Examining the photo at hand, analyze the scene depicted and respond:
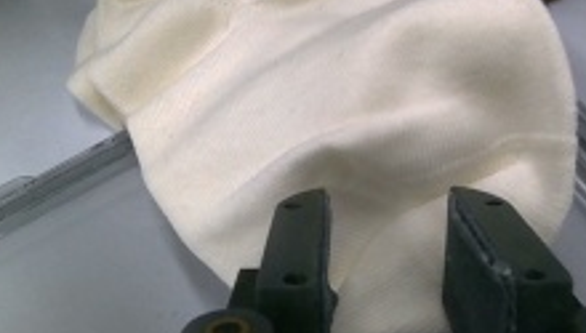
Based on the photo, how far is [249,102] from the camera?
0.11 metres

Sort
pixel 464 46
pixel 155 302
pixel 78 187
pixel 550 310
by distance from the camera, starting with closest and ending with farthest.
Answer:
pixel 550 310, pixel 464 46, pixel 155 302, pixel 78 187

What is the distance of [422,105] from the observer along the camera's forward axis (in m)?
0.09

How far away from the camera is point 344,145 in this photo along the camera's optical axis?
0.305ft

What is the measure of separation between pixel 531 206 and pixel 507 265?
0.098 feet

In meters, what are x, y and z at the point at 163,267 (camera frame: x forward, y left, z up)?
(0.140, 0.031, -0.024)

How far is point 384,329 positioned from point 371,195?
0.02 metres

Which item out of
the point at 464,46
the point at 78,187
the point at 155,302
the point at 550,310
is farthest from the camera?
the point at 78,187

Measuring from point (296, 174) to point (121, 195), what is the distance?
7.4 cm

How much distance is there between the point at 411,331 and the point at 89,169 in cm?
10.1

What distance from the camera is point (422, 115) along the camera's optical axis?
0.09 m

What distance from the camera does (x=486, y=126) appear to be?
0.304ft

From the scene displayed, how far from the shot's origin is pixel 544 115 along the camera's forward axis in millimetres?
92

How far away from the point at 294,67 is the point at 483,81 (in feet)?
0.11

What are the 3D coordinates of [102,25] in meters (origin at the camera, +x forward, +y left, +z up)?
(0.170, 0.053, 0.039)

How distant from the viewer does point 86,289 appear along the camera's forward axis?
0.14 metres

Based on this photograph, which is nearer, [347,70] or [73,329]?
[347,70]

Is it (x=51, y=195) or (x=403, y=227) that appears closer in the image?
(x=403, y=227)

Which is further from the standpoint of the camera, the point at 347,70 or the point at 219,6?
the point at 219,6

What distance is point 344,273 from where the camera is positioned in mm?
96

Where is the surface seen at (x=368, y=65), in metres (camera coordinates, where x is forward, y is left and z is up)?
(0.094, -0.012, 0.016)

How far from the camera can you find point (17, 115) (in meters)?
0.18

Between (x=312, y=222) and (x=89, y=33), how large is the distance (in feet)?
0.41
